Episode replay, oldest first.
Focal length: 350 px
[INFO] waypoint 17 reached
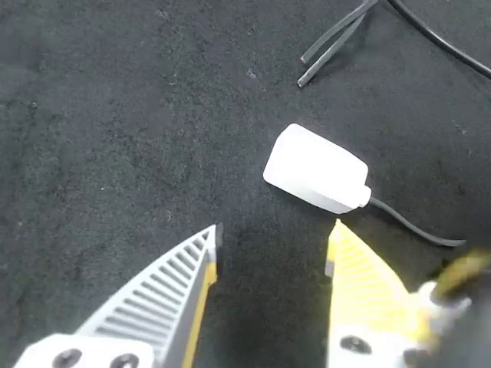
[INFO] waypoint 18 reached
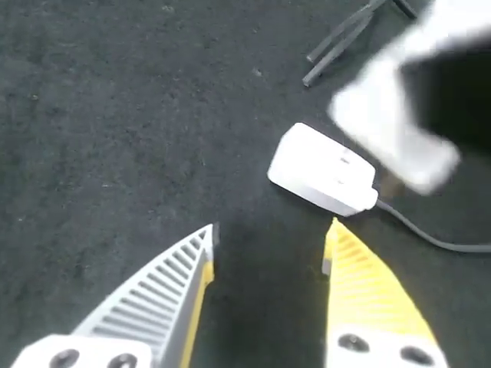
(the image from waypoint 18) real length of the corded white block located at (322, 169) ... 58 millimeters
